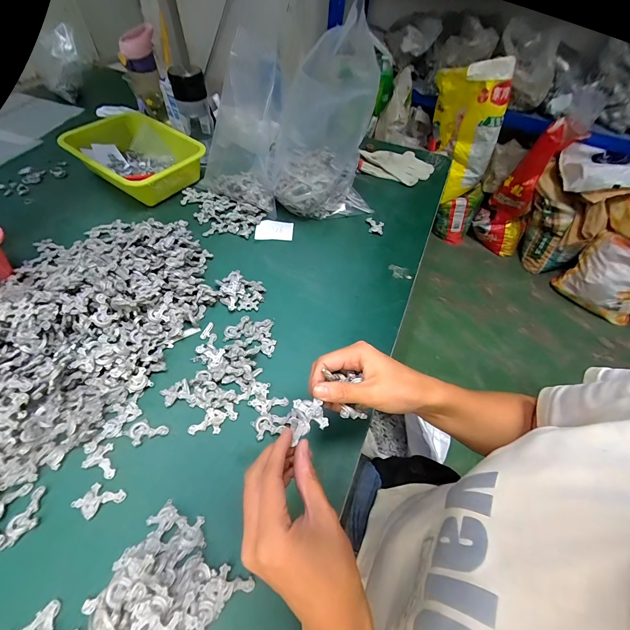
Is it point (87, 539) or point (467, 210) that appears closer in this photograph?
point (87, 539)

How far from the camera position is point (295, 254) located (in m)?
0.581

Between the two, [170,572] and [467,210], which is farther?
[467,210]

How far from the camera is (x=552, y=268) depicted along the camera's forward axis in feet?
5.433

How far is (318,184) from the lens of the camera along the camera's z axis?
603 millimetres

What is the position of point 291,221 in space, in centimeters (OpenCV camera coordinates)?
(-4.9, -19.8, 63.6)

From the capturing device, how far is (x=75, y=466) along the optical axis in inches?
13.87

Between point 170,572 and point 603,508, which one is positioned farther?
point 170,572

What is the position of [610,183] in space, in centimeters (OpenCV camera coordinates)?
(130.1, -57.9, 132.3)

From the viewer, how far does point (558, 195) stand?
1.528 meters

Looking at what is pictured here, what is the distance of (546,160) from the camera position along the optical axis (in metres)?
1.403

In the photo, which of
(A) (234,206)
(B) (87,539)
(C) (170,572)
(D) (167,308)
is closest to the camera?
(C) (170,572)

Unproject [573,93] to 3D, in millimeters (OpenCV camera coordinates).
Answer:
(1189, -1019, 1382)

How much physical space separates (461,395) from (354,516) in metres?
0.260

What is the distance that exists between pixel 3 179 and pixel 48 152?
0.417 feet

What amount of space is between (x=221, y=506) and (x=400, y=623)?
207 mm

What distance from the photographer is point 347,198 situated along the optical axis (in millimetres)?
654

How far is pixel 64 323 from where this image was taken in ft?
1.327

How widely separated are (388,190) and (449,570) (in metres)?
0.704

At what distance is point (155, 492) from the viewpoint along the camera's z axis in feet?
1.125

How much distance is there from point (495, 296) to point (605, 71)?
3.349 ft

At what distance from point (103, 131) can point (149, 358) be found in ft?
2.111

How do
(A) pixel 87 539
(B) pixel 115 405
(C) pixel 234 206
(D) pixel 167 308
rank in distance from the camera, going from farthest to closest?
(C) pixel 234 206 → (D) pixel 167 308 → (B) pixel 115 405 → (A) pixel 87 539
